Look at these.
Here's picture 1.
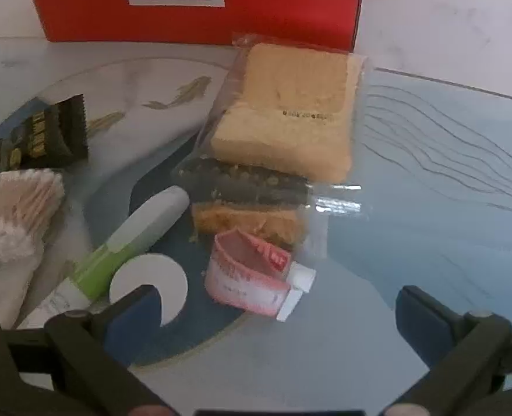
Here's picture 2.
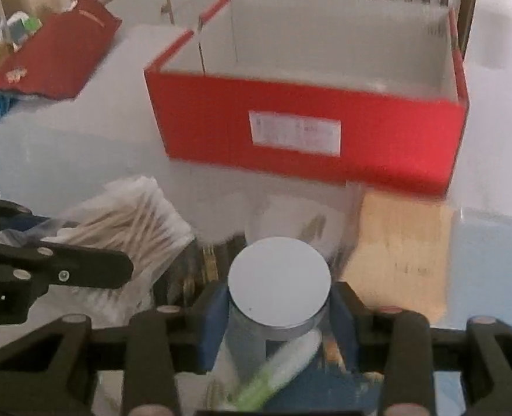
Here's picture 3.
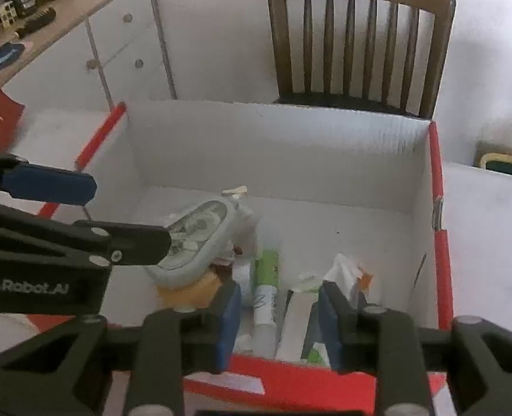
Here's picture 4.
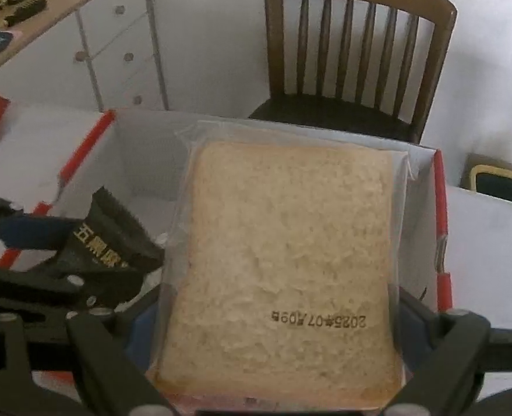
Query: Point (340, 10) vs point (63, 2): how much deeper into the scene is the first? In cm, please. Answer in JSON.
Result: {"result_cm": 15.0}
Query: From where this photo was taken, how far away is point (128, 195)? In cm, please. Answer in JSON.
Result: {"result_cm": 41.4}
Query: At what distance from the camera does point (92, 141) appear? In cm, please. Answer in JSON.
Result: {"result_cm": 33.2}
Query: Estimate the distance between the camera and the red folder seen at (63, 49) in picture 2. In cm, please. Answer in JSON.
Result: {"result_cm": 59.6}
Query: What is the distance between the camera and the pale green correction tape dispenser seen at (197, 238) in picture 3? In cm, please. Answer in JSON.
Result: {"result_cm": 31.1}
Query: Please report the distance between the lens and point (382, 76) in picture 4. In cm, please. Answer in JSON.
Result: {"result_cm": 101.2}
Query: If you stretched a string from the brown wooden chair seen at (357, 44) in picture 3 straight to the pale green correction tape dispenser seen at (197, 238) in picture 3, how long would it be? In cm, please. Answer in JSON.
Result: {"result_cm": 88.4}
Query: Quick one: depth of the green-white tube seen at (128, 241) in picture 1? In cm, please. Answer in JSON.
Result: {"result_cm": 20.9}
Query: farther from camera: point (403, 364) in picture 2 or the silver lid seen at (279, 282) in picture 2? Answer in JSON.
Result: {"result": "silver lid seen at (279, 282) in picture 2"}
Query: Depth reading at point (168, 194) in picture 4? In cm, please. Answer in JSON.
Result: {"result_cm": 41.2}
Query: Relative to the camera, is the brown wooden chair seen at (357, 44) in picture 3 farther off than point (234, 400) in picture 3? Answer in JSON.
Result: {"result": true}
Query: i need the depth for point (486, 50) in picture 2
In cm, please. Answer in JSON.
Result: {"result_cm": 109.5}
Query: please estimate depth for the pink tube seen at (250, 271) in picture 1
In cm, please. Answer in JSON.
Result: {"result_cm": 18.4}
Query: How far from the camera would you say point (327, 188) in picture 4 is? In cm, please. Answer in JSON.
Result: {"result_cm": 13.5}
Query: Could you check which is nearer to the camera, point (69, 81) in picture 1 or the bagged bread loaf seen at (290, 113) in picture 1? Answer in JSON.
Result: {"result": "bagged bread loaf seen at (290, 113) in picture 1"}
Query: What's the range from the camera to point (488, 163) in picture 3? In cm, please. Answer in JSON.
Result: {"result_cm": 109.4}
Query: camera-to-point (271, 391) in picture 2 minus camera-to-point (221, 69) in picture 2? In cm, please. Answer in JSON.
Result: {"result_cm": -26.0}
